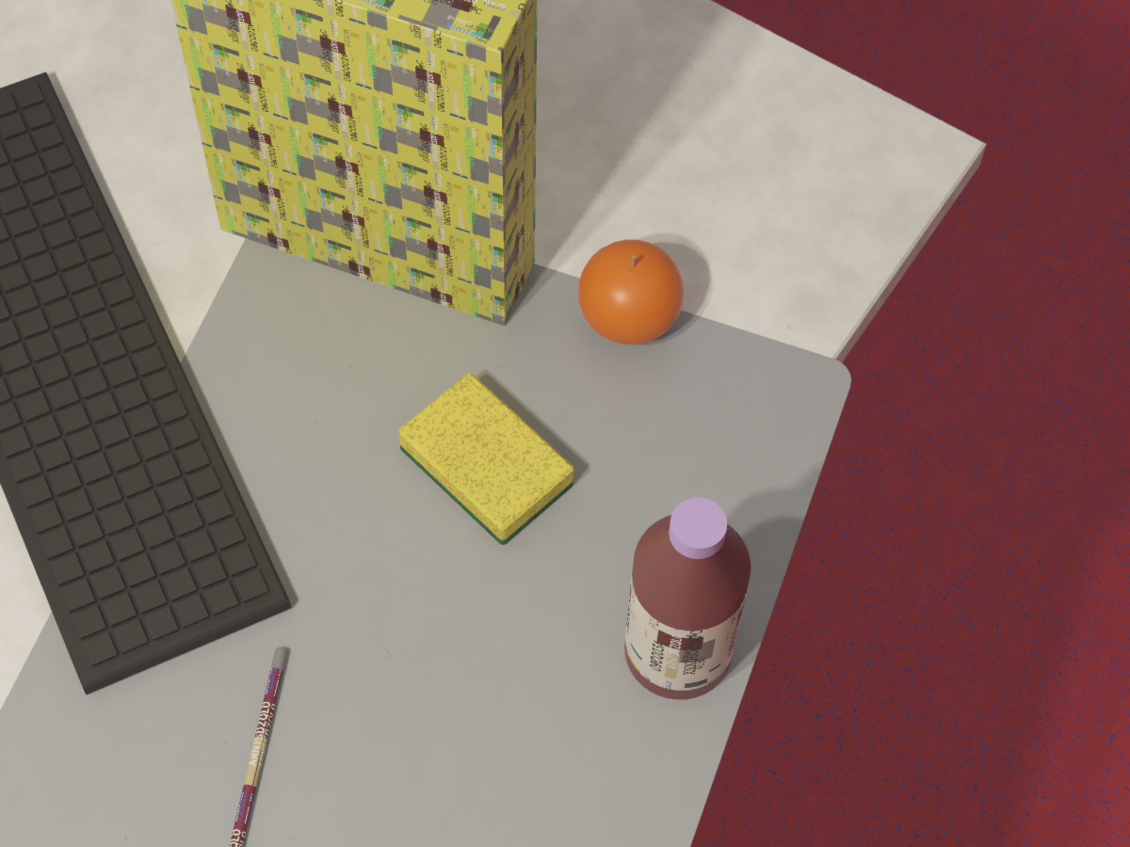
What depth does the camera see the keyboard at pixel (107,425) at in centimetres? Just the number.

136

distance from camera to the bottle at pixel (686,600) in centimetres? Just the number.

119

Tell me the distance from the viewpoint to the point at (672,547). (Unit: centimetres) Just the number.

118

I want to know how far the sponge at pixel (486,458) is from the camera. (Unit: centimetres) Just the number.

135

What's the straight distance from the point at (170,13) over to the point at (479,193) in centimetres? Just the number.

36

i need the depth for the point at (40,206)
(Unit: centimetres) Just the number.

144

